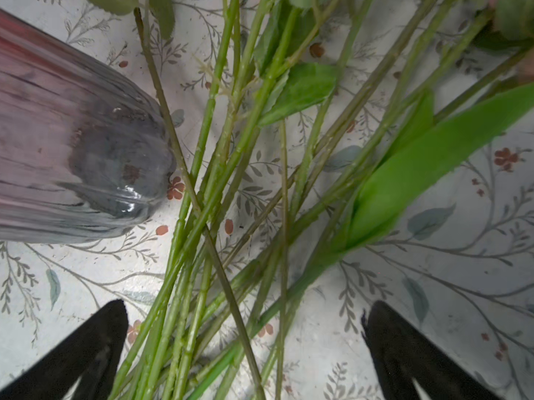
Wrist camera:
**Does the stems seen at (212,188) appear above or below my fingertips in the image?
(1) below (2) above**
(2)

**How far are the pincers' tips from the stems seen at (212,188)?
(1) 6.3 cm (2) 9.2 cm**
(1)

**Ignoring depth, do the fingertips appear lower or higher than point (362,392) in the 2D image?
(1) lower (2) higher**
(2)

